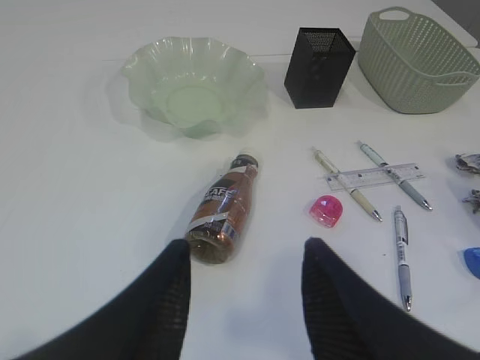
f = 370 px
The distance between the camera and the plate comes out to 585 mm.
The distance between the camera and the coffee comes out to 404 mm.
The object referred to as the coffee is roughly 149 mm long.
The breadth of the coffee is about 57 mm.
